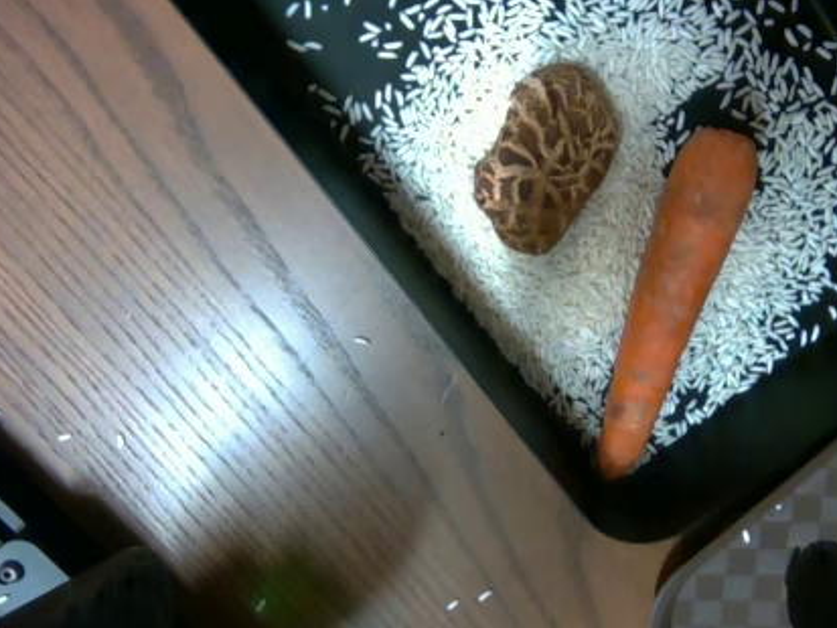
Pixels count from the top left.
| the carrot located at <712, 175> grip opening (m) | 0.025 |
| object length the carrot located at <712, 175> (m) | 0.135 |
| the carrot located at <712, 175> depth (m) | 0.221 |
